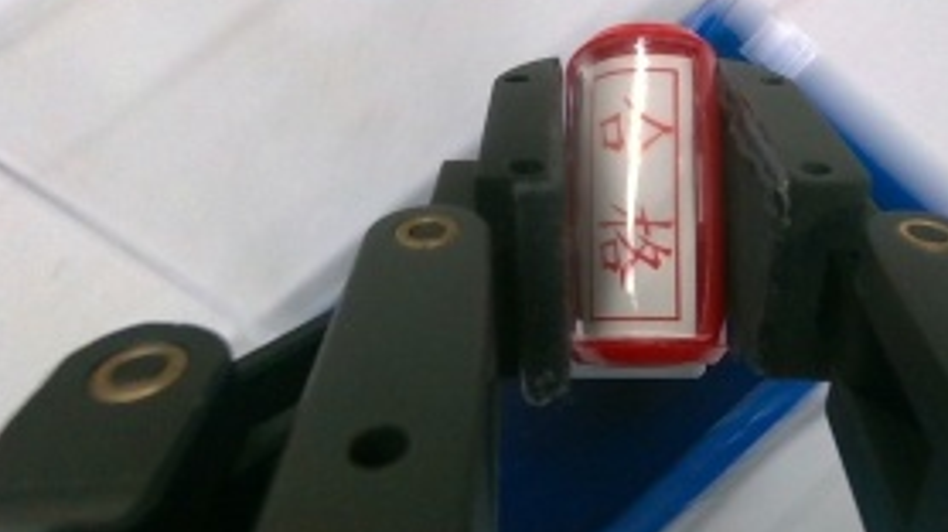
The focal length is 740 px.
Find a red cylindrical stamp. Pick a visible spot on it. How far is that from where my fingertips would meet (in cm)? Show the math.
Where the fingertips would meet: pixel (619, 162), depth: about 10.8 cm
Red cylindrical stamp: pixel (642, 131), depth: about 10.3 cm
Forward = object depth - fingertip depth = 10.3 - 10.8 = -0.5 cm
Right of the fingertips: about 0.3 cm
Down from the fingertips: about -0.4 cm
Distance = sqrt(forward^2 + right^2 + down^2) = sqrt((-0.5)^2 + 0.3^2 + (-0.4)^2) = 0.7 cm
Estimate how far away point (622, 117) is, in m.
0.10
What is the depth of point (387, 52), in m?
0.19
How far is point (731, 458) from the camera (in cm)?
13.8
